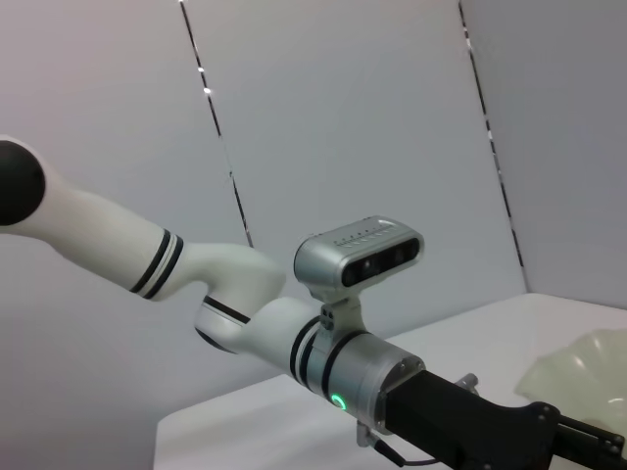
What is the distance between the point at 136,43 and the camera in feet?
2.752

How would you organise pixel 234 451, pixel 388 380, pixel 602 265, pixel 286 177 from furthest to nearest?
pixel 286 177 > pixel 602 265 > pixel 234 451 > pixel 388 380

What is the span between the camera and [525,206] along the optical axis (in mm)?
908

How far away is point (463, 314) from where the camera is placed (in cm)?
92.5

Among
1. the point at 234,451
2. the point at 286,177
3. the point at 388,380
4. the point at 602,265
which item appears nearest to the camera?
the point at 388,380

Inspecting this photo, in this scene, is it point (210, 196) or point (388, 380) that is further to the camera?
point (210, 196)

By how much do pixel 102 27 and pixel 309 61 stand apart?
0.957 feet

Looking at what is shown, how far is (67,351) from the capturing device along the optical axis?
2.661 ft

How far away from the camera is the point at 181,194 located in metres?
0.856

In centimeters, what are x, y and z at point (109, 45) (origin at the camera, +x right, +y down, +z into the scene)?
(-29.3, -26.5, 83.1)

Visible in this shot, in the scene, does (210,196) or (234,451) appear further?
(210,196)

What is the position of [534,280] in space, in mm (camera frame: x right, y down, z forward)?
(336, 69, 937)

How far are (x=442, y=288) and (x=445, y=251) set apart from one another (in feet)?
0.193

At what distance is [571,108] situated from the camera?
2.491ft

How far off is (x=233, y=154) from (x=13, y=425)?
47.2 cm

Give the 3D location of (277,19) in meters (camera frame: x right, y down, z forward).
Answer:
(-0.063, -0.320, 0.877)

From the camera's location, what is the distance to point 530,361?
672mm

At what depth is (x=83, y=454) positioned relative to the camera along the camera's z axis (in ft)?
2.674

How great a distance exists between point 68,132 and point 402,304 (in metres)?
0.545

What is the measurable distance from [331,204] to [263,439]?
0.377 m

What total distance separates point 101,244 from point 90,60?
17.30 inches

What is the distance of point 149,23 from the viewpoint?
0.843 meters
